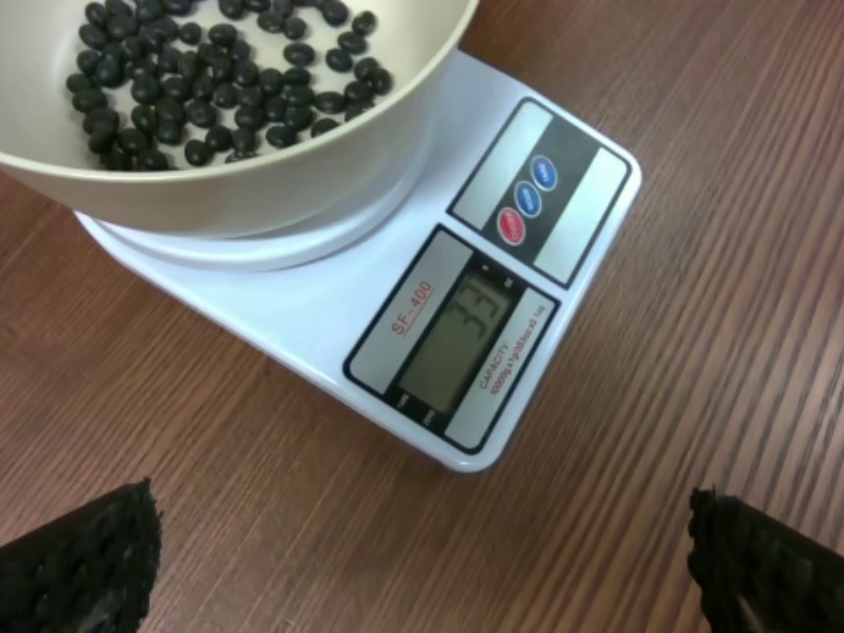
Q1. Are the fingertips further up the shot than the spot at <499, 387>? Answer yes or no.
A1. No

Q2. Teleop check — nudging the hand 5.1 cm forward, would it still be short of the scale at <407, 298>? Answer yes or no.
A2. Yes

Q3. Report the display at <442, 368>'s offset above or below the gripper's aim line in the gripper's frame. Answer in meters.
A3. Down: 0.033 m

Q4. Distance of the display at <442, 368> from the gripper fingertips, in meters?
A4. ~0.109 m

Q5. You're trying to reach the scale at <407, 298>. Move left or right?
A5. Left

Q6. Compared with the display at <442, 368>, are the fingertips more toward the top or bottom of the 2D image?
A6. Bottom

